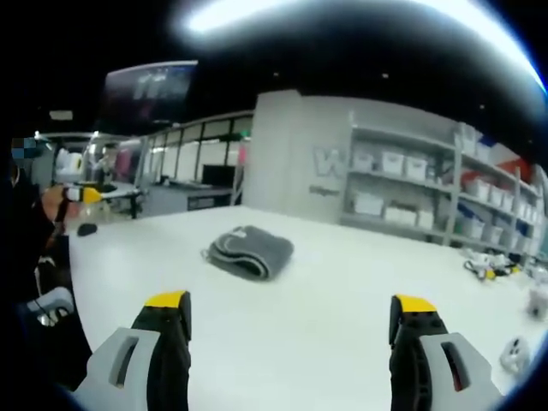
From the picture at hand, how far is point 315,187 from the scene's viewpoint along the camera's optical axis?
2.809m

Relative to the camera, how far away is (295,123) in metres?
2.749

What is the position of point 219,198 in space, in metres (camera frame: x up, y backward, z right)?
(0.256, -2.737, -1.028)

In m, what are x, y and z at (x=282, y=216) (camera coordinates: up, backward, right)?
(-0.011, -1.186, -0.018)

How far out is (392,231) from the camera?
2.392 metres

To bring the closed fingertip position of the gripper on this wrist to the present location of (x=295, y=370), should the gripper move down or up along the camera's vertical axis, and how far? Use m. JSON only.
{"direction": "down", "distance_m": 0.138}

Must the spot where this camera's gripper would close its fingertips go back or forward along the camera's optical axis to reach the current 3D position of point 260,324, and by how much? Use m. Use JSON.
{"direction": "forward", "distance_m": 0.118}

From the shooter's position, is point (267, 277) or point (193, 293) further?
point (267, 277)

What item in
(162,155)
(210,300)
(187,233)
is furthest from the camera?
(162,155)

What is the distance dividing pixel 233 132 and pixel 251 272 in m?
4.129

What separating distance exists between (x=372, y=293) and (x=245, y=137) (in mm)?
4005

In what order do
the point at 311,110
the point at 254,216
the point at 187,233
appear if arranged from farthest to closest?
the point at 311,110, the point at 254,216, the point at 187,233

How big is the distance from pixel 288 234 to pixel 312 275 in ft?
1.201

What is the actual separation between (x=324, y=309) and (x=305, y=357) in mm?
125

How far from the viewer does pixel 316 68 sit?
2015mm

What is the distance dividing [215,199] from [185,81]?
7.235ft

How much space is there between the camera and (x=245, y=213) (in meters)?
1.127

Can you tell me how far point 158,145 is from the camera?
15.419 ft

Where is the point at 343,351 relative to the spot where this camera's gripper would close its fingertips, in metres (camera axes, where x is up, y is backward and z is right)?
(-0.142, -0.070, 0.074)

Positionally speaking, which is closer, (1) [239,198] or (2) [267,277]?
(2) [267,277]

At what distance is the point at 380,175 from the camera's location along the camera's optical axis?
1.872 m

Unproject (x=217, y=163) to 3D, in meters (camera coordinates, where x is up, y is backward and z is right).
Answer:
(1.203, -4.012, -1.593)

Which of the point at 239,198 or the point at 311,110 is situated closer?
the point at 311,110

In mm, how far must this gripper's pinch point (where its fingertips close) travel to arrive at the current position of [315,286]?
286

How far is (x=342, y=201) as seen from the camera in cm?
216.2

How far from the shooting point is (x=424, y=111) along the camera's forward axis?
1967mm

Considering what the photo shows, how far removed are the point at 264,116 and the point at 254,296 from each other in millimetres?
3175
